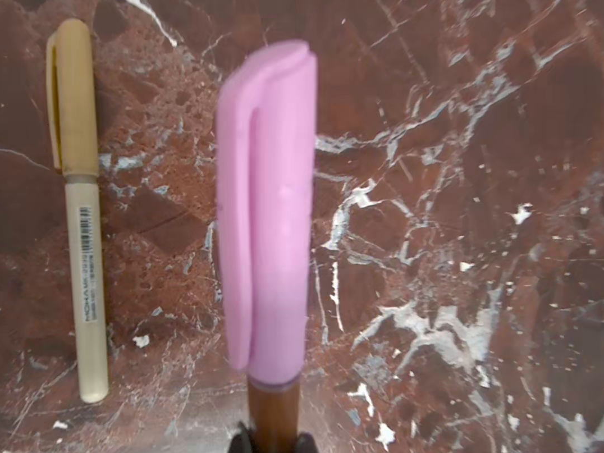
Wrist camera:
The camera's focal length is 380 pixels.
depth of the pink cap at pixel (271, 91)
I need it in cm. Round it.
about 6cm
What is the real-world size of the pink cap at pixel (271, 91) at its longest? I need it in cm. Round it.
about 6cm
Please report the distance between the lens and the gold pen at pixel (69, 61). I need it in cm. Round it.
about 15cm
